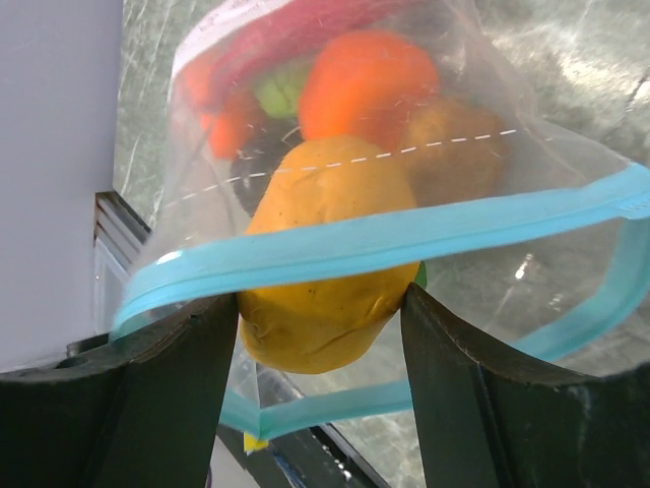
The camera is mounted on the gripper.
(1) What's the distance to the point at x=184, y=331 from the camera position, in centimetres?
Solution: About 9.7 centimetres
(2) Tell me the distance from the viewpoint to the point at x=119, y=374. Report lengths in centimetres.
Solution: About 6.9 centimetres
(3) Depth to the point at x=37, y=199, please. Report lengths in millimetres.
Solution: About 524 millimetres
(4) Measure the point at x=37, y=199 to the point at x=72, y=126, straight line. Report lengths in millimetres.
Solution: About 110 millimetres
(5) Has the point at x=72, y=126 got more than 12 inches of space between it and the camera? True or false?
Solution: True
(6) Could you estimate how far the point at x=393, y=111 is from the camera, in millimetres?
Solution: About 178 millimetres
